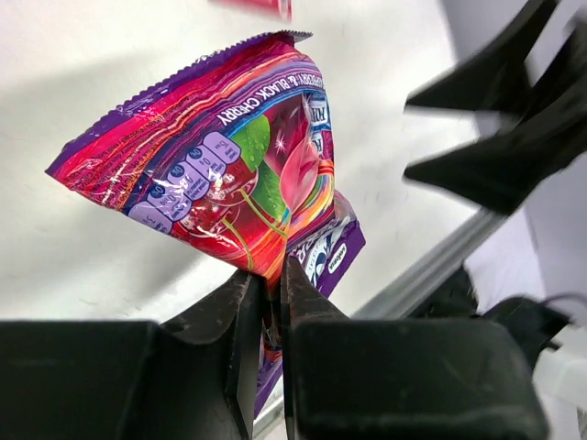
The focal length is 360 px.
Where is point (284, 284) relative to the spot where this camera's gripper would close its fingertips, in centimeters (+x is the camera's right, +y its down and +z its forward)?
(0.5, 0.1, -4.3)

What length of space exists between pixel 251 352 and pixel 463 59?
0.574 meters

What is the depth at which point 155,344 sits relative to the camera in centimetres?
3.7

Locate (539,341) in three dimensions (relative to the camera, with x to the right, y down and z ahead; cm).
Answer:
(24.1, 11.2, 33.9)

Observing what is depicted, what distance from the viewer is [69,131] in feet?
0.864

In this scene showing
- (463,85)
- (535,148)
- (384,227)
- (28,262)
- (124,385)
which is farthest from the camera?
(384,227)

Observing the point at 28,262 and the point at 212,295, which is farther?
the point at 28,262

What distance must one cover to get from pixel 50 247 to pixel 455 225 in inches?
18.86

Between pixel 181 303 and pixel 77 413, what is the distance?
11.57 inches

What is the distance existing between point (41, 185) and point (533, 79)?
14.55 inches

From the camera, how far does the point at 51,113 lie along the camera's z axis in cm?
25.7

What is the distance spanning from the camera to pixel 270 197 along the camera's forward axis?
0.117m

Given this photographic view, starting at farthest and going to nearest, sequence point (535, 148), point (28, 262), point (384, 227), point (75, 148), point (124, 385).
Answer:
1. point (384, 227)
2. point (28, 262)
3. point (535, 148)
4. point (75, 148)
5. point (124, 385)

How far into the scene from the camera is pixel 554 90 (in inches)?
9.26

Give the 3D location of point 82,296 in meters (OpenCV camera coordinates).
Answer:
(-0.154, 0.055, 0.269)

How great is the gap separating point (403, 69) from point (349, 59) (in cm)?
8.8

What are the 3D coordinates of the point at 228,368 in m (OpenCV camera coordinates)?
(-0.010, 0.024, 0.060)

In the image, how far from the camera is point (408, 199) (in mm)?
454

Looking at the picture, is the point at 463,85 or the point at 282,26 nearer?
the point at 463,85

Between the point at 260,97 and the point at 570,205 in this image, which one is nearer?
the point at 260,97

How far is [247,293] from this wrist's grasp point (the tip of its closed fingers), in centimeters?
5.1

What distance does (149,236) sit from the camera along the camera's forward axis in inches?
11.59

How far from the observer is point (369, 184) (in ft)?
1.376

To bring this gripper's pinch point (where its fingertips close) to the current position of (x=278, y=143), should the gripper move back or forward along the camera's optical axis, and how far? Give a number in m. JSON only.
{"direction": "back", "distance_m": 0.031}

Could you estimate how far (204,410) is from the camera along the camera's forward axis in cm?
5.6

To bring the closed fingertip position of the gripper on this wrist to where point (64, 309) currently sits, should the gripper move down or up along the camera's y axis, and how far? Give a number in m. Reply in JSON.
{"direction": "down", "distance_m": 0.047}

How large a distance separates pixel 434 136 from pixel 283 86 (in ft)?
1.370
